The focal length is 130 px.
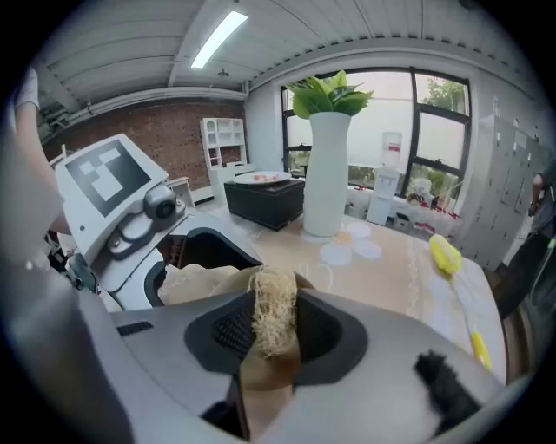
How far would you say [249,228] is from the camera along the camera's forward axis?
1.016 ft

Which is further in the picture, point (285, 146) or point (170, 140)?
point (285, 146)

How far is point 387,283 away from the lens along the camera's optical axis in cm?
15.9

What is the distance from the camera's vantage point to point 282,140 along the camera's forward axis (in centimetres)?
282.9

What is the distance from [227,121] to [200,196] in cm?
185.6

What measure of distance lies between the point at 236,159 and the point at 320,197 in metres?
3.464

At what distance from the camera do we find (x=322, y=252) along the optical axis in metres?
0.229

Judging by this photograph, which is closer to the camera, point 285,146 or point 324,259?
point 324,259

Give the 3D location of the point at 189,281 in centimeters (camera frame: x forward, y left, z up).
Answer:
(18.1, 15.1, -9.8)

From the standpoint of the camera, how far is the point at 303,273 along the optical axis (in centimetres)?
19.2

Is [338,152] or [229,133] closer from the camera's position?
[338,152]

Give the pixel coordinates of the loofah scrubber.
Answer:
(274, 314)

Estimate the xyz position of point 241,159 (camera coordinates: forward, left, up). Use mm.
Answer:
(3180, 1056, 1672)

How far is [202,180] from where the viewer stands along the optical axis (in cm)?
266.8

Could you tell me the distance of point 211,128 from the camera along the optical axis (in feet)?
7.332

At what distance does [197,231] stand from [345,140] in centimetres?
26.1

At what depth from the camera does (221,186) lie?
2.536m

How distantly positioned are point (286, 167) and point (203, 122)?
6.973 ft

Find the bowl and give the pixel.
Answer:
(264, 378)
